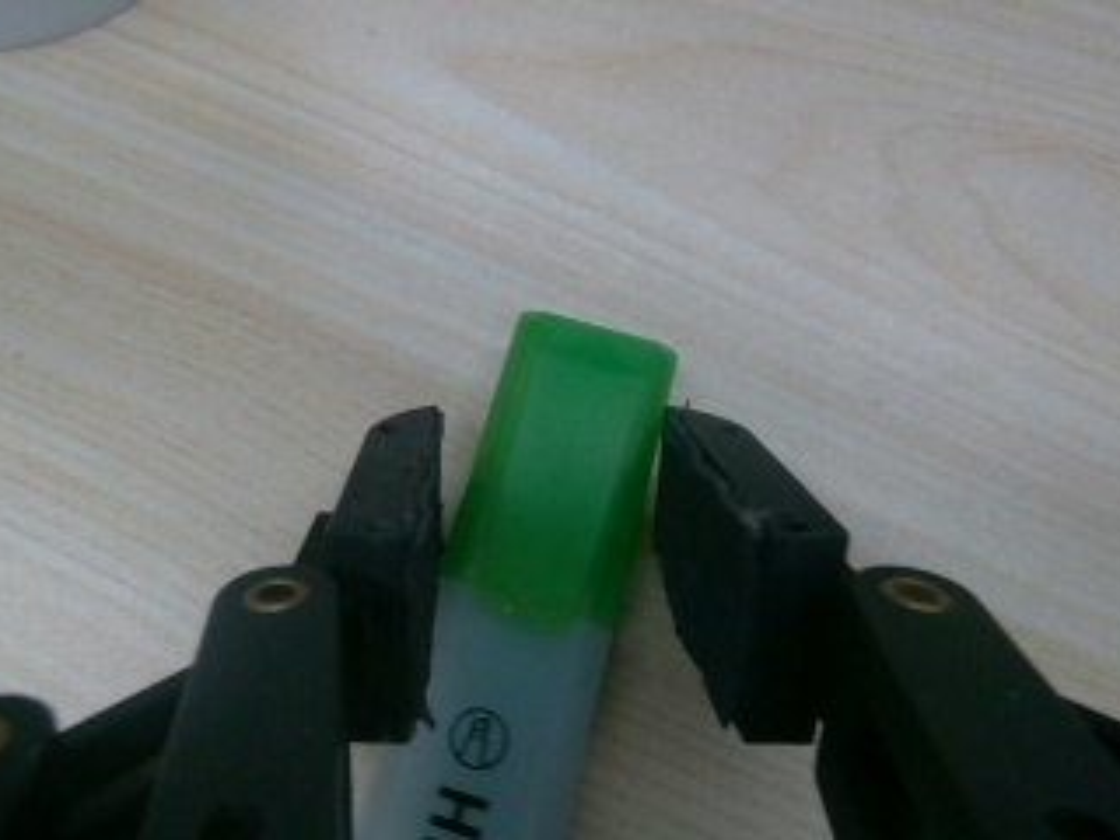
Input: What is the longest dimension of the translucent green cap at [544, 533], in inches? Tell me briefly.
Output: It comes to about 1.4in.
Input: What width must the gripper clear to close on the translucent green cap at [544, 533], in inches? Tell me briefly.
Output: It's about 0.8in across.
Input: Straight-line distance, the green-capped highlighter at [477, 778] to the translucent green cap at [544, 533], in inches? Tell me briefly.
Output: About 1.1in.
